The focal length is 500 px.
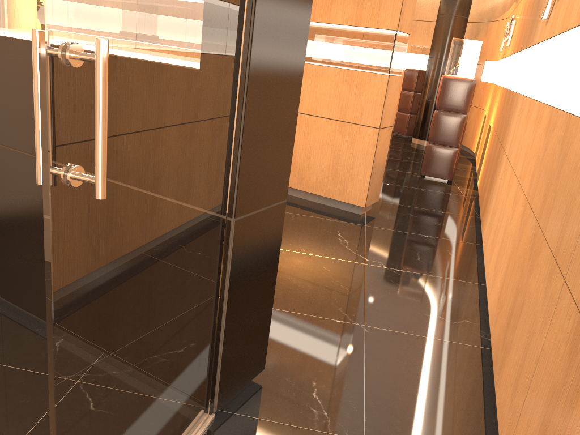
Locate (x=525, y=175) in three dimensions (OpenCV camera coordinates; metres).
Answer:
(1.44, -0.26, 3.06)

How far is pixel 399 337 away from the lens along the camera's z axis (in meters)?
3.05

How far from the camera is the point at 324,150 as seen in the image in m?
5.33

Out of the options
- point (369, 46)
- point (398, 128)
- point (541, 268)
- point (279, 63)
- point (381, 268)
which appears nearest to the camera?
point (279, 63)

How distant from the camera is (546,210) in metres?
2.25

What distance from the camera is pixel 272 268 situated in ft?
7.42

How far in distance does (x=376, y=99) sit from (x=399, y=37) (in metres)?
0.61

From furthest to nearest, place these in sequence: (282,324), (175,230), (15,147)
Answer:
(282,324) > (15,147) > (175,230)

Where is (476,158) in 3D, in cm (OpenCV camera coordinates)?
(330, -104, 887)

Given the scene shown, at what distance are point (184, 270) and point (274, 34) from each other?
2.90 feet

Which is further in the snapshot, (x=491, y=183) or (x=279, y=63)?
(x=491, y=183)

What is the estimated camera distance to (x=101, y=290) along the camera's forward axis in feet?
4.05

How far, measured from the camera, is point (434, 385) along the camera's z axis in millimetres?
2630

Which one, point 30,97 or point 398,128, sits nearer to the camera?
point 30,97

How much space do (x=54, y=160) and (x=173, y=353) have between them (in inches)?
35.8

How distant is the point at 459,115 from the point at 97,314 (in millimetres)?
6788

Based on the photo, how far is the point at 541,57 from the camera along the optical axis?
11.8ft

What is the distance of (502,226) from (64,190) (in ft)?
10.5

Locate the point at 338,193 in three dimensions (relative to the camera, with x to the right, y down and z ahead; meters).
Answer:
(0.52, -0.25, 5.36)

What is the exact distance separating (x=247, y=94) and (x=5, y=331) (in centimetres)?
188

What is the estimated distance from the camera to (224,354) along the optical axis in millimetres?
2083

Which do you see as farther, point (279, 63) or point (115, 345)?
point (279, 63)

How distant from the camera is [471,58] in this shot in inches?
273
